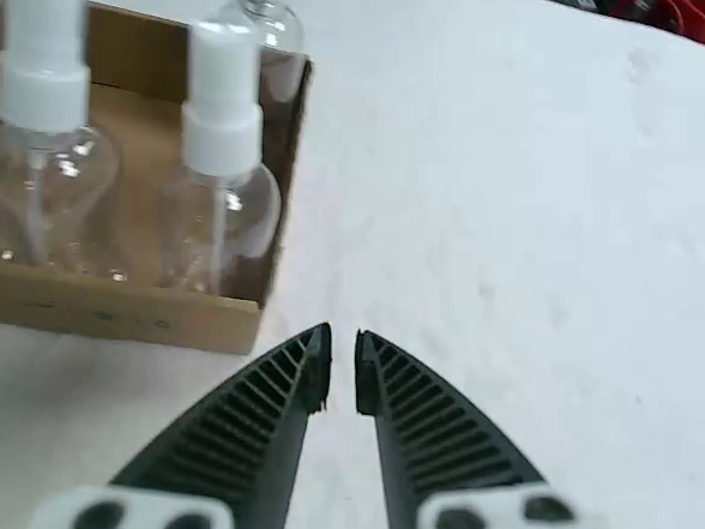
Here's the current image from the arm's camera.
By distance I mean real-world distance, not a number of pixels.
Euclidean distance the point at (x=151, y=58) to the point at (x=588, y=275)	29 centimetres.
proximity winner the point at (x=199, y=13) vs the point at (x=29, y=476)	The point at (x=29, y=476).
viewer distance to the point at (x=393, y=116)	38 centimetres.
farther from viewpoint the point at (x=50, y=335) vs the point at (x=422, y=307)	The point at (x=422, y=307).
